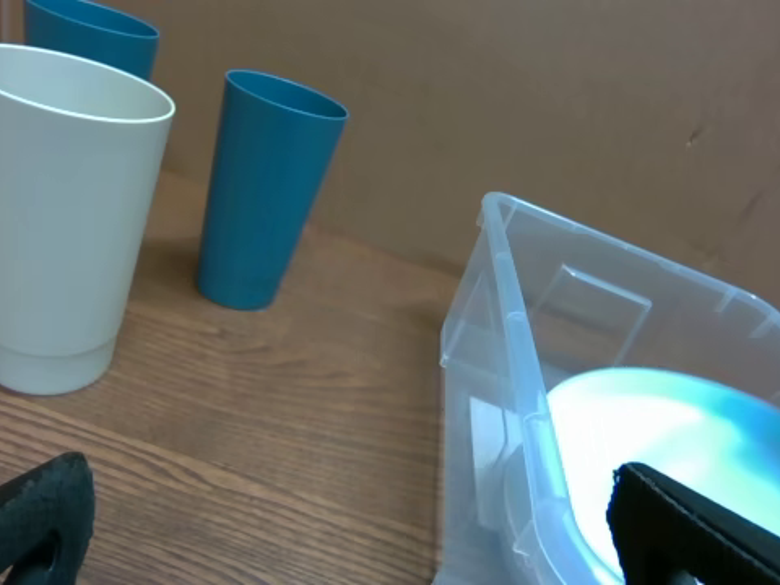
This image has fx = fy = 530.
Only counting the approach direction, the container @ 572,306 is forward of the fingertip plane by 14 inches.
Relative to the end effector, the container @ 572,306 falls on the right.
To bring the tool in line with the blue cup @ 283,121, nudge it left.
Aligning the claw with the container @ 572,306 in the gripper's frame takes 8 inches to the right and 6 inches down.
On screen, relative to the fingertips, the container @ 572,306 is higher.
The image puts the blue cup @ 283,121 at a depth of 13 inches.
